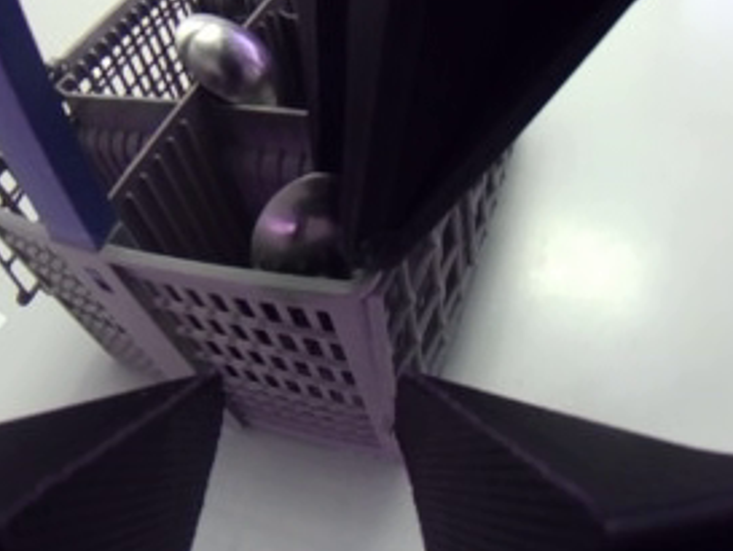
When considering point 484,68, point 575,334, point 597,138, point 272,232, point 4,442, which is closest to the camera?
point 4,442

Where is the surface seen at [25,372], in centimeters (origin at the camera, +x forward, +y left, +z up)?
(26.2, 16.5, -5.0)

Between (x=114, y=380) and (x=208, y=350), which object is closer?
(x=208, y=350)

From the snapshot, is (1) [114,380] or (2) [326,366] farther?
(1) [114,380]

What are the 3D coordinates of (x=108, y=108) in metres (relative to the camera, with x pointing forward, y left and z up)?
(0.194, 0.090, 0.058)

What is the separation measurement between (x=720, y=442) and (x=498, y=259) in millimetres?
123

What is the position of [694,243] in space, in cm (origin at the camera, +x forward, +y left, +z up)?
(24.8, -14.9, 1.2)

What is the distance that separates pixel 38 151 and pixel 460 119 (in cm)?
8.4

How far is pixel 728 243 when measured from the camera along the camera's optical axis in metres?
0.24

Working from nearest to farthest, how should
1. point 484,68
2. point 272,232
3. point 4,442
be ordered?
point 4,442 < point 484,68 < point 272,232

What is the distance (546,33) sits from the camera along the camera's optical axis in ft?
0.29

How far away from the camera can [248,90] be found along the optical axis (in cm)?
17.2

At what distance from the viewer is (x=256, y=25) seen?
18.7 cm

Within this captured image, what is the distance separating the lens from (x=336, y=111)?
131 mm

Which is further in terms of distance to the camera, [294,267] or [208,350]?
[208,350]

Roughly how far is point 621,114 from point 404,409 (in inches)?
9.99

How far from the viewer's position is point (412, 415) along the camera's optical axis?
107 millimetres

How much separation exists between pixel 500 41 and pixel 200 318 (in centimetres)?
10.2

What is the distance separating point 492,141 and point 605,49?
29.4 centimetres

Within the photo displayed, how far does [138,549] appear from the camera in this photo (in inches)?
2.57

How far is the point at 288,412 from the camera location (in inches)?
7.85

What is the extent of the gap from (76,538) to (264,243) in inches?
3.66

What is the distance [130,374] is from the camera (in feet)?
0.83
